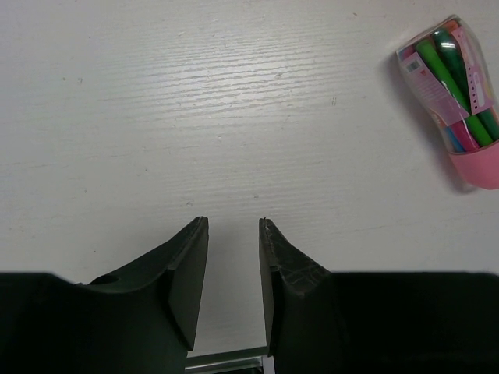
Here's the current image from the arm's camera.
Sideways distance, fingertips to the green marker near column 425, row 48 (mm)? Right 129mm.
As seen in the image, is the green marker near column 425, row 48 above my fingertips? Yes.
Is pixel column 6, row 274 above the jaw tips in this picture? No.
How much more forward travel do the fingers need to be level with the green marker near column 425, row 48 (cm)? Roughly 12.6cm.
